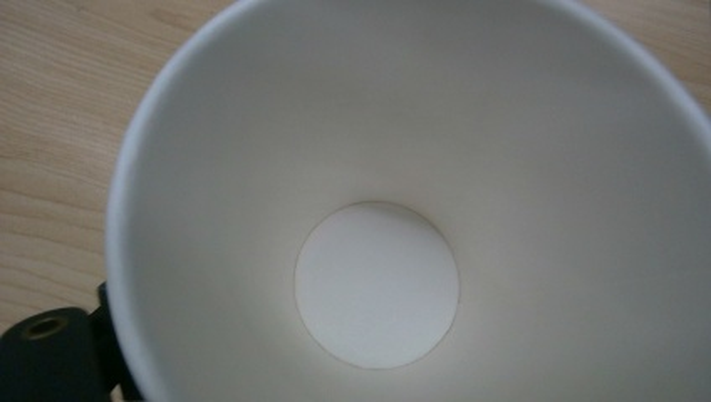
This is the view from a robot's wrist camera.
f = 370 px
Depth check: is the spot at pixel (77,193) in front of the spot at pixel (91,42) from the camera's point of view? yes
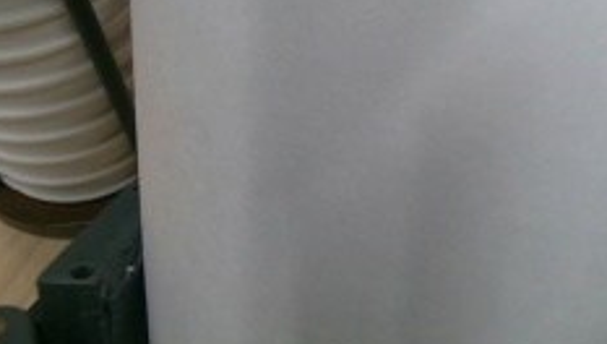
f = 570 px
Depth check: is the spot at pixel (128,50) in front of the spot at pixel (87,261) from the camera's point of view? no
